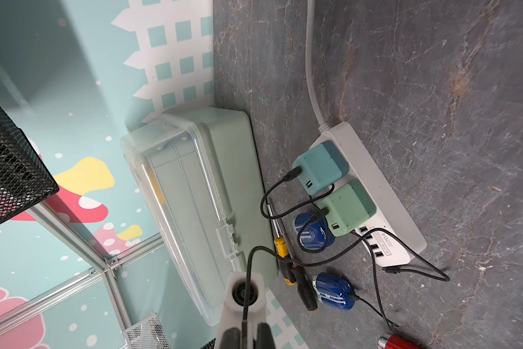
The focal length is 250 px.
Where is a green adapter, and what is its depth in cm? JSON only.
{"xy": [349, 204], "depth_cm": 25.4}
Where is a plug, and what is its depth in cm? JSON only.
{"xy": [324, 165], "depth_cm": 26.1}
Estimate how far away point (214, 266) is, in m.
0.524
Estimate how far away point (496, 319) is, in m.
0.236
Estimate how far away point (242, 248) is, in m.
0.524
